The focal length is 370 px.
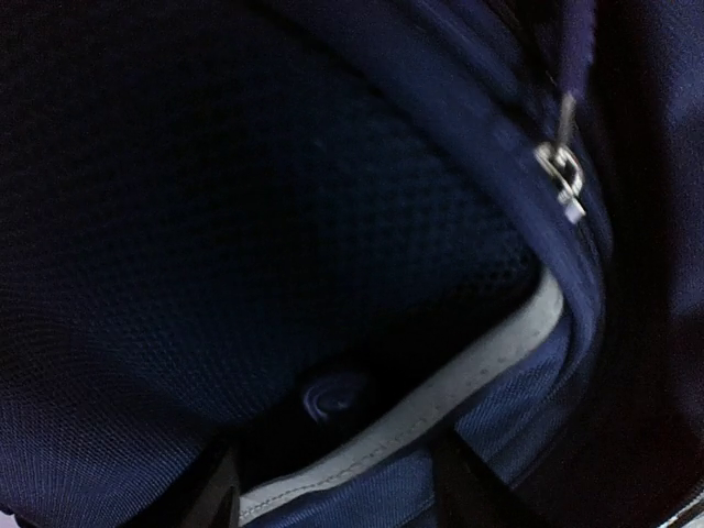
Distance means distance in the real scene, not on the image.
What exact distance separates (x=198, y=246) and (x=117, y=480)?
0.249ft

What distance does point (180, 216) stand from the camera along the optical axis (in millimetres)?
58

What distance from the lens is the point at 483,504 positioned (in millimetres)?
51

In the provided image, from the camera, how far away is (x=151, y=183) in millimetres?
56

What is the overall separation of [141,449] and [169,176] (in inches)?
2.63

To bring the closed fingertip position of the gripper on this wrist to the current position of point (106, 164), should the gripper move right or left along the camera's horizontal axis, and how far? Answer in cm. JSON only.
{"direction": "left", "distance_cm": 4.0}

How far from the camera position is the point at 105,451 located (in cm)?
7.3

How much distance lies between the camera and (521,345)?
0.068m

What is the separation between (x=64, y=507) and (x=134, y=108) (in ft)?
0.397

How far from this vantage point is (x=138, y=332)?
64mm

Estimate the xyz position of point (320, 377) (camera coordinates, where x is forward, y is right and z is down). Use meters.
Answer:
(0.072, -0.004, 0.024)

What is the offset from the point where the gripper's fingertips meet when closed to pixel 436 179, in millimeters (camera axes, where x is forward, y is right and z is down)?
(-34, 15, -65)

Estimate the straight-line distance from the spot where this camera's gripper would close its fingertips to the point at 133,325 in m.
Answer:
0.064

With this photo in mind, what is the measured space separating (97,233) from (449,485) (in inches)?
3.32

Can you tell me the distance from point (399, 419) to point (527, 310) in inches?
1.32

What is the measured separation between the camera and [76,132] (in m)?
0.051

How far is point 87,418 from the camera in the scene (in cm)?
6.9

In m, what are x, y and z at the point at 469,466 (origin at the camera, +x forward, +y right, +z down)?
(0.061, 0.024, 0.040)

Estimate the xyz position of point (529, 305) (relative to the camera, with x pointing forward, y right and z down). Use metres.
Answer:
(0.068, 0.037, 0.010)

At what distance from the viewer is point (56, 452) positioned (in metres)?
0.069

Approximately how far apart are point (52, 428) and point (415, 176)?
0.329ft
